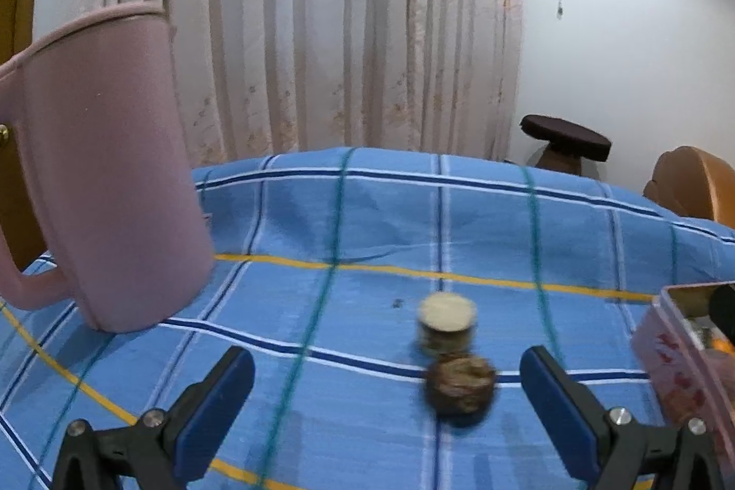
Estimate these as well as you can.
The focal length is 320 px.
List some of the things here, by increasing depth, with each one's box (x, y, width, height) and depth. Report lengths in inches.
beige round cork: [418, 292, 59, 64], 6.6 in
dark brown stool: [521, 115, 91, 61], 60.8 in

